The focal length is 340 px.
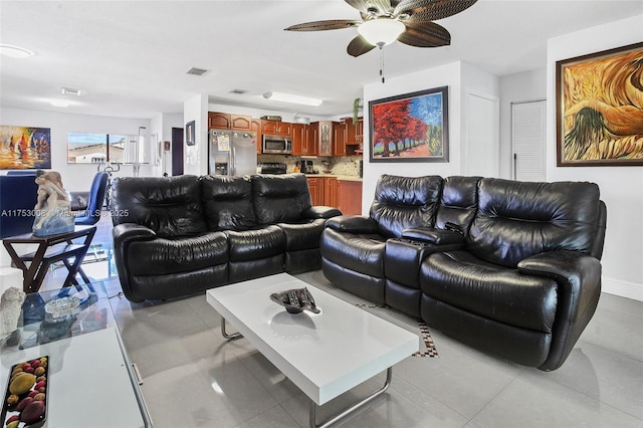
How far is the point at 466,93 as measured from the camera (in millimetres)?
4293

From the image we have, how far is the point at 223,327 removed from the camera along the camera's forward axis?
86.2 inches

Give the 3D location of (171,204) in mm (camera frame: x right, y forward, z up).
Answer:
(-1504, 3434, 96)

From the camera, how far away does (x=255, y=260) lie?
3201mm

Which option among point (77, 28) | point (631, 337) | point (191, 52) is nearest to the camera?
point (631, 337)

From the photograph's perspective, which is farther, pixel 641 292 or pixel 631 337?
pixel 641 292

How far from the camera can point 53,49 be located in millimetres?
3758

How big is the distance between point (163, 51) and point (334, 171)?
211 inches

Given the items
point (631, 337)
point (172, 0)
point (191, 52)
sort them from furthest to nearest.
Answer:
point (191, 52)
point (172, 0)
point (631, 337)

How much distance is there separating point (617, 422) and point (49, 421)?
7.29ft

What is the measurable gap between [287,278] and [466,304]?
117 centimetres

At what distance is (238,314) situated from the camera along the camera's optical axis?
5.83 feet

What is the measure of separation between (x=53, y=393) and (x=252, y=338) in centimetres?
76

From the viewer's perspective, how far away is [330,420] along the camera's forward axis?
1470 millimetres

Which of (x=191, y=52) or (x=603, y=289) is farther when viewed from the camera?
(x=191, y=52)

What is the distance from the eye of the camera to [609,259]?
127 inches

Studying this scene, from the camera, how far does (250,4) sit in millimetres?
2766

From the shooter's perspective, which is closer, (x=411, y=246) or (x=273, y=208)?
(x=411, y=246)

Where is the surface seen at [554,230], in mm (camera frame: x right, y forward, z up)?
(1545, 2277, -110)

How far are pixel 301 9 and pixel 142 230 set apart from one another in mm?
2229

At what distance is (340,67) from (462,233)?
110 inches

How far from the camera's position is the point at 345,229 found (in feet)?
10.5

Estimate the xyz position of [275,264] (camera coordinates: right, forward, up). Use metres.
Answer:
(-0.45, 3.37, -0.50)
